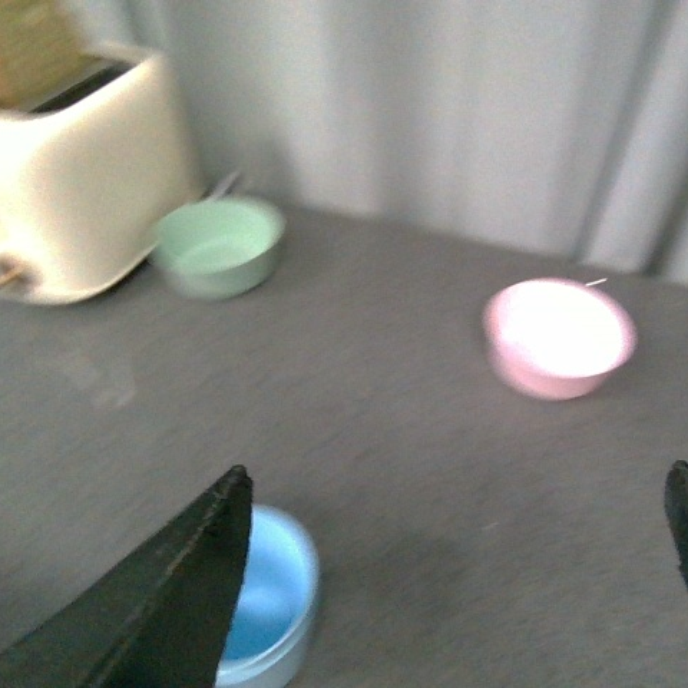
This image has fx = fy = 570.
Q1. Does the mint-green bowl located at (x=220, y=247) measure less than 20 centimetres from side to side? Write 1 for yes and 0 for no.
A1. 1

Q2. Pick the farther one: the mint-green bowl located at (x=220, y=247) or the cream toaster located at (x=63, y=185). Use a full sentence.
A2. Between the mint-green bowl located at (x=220, y=247) and the cream toaster located at (x=63, y=185), the more distant from the lens is the mint-green bowl.

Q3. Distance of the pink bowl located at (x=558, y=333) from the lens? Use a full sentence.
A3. Along the camera's viewing axis, the pink bowl located at (x=558, y=333) is 53.3 centimetres out.

